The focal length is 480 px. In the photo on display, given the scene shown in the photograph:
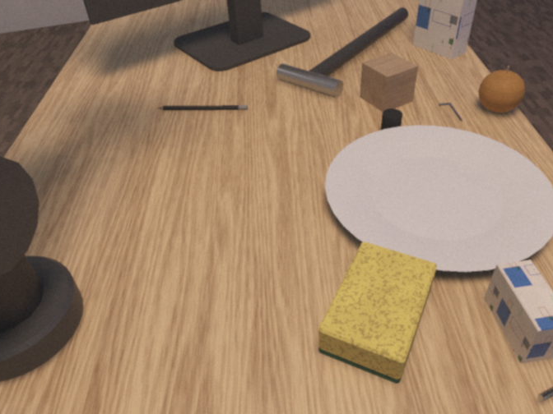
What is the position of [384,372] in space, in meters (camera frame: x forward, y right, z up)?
(0.386, 0.088, -0.134)

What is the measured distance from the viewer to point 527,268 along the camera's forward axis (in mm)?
409

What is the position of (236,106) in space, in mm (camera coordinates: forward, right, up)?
(721, -59, 150)

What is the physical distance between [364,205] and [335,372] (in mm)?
203

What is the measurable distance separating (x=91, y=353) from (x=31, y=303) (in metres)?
0.067

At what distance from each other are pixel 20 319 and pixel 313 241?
281mm

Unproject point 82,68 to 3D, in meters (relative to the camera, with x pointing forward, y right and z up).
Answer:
(0.858, -0.340, 0.244)

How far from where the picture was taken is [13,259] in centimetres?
37.1

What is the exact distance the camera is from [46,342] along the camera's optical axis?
41.1 cm

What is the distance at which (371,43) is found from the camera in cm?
86.0

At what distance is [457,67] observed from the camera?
2.601 feet

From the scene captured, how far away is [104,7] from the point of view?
73.1 cm

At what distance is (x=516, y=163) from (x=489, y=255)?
16.4 cm

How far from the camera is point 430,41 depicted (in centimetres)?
83.1

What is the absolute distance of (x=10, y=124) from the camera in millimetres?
2225

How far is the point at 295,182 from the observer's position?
590 millimetres

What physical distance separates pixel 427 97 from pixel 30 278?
1.915ft
